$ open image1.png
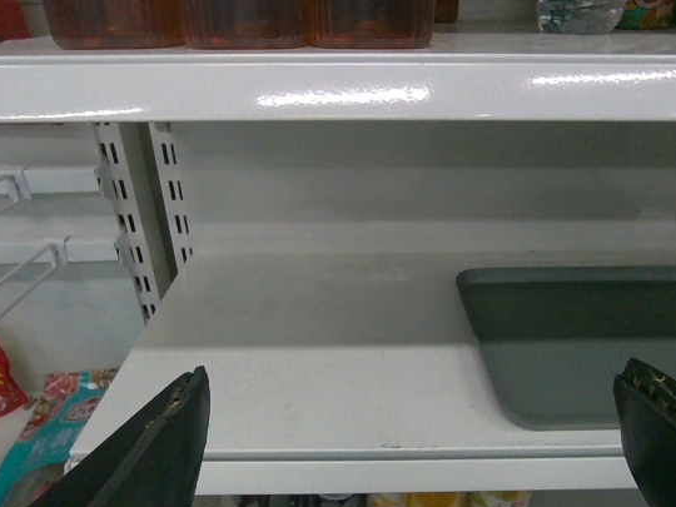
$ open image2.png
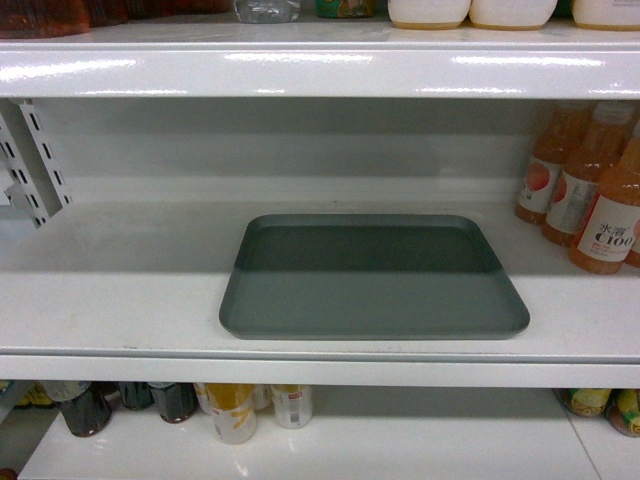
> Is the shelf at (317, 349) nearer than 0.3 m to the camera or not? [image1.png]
nope
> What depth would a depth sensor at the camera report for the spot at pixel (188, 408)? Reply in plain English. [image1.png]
The depth is 0.091 m.
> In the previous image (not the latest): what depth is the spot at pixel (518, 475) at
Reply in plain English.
About 0.397 m from the camera.
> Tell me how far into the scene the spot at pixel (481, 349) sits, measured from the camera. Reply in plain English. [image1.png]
The camera is 0.502 m from the spot at pixel (481, 349).
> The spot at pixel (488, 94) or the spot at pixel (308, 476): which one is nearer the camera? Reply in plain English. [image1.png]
I'd say the spot at pixel (488, 94).
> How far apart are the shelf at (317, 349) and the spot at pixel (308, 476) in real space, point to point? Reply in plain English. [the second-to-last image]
It comes to 0.143 m.
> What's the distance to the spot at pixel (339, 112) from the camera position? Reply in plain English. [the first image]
It's roughly 0.274 m from the lens.
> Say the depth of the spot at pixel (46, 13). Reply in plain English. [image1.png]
It's 0.277 m away.
